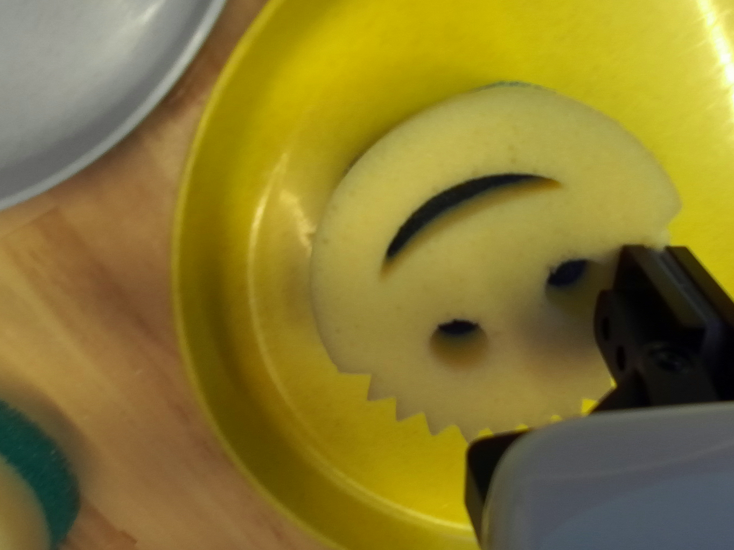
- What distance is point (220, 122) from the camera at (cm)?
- Depth: 16.1 centimetres.
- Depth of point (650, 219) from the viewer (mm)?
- I'd estimate 140 millimetres.
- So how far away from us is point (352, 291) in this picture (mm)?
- Around 153 millimetres.
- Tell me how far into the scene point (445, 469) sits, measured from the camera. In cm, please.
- 22.4 centimetres from the camera.
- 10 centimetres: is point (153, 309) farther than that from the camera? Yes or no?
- Yes
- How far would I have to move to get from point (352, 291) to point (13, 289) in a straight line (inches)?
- 4.8 inches
